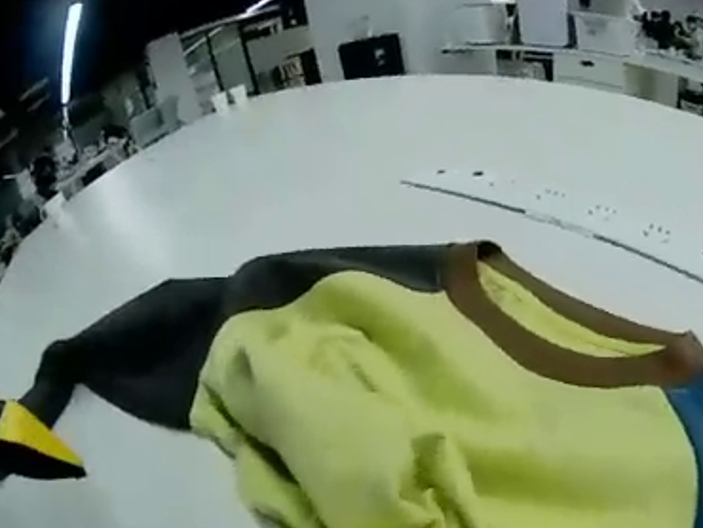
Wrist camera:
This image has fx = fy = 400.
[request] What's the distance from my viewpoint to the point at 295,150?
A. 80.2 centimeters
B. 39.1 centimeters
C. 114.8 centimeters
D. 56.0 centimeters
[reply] D
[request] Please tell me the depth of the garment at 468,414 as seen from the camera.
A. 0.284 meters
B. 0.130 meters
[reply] B
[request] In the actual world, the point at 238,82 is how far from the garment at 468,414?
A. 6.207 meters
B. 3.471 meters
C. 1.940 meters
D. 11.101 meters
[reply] A
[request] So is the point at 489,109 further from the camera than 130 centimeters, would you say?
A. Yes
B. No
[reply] B
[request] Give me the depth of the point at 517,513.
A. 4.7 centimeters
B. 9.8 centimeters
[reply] B
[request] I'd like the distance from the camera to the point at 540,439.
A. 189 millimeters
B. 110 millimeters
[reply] B
